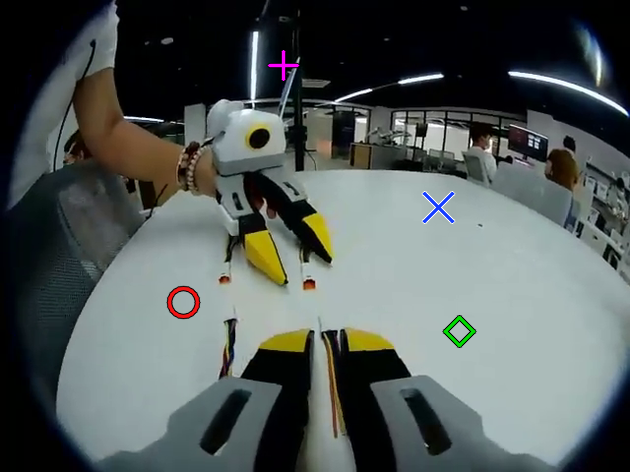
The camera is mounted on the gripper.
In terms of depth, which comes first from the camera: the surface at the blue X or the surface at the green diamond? The surface at the green diamond.
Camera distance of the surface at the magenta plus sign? About 129.1 in.
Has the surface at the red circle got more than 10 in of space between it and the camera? No.
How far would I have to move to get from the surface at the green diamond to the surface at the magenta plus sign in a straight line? About 200.8 in.
